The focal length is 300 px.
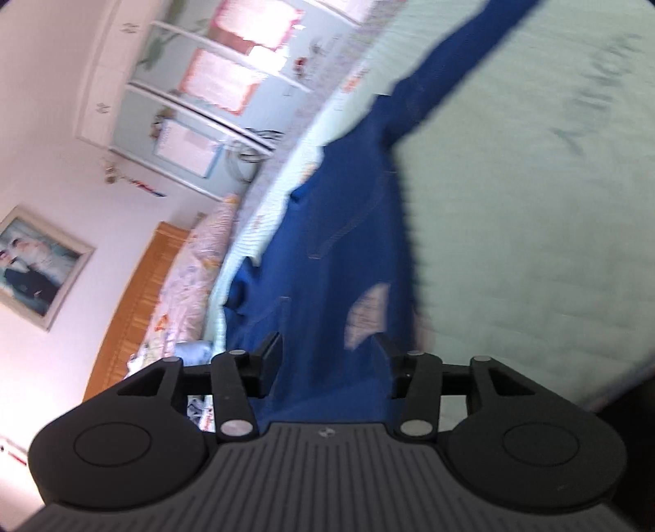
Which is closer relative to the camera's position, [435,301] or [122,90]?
[435,301]

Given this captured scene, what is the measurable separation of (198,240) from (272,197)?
82.5 cm

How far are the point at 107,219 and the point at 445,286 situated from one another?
2536mm

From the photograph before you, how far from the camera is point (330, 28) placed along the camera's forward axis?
1.818 meters

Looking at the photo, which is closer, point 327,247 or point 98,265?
point 327,247

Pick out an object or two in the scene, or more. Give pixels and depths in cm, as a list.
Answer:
- wooden headboard (134,303): 158.2 cm

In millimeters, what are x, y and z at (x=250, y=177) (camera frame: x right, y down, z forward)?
(-722, -836, 2713)

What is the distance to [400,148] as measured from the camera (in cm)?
33.2

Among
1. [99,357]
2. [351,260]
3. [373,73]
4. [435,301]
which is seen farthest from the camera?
[99,357]

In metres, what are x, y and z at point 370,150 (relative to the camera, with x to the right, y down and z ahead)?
(0.054, -0.147, 0.365)

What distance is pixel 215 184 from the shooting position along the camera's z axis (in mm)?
2736

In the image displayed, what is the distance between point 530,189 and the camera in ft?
0.501

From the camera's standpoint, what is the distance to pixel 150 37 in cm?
168.6

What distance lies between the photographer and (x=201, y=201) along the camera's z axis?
2.716m

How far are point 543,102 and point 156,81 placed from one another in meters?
2.881

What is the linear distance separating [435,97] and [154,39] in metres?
2.726

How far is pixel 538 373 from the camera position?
0.111 m

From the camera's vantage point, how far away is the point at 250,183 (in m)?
2.746
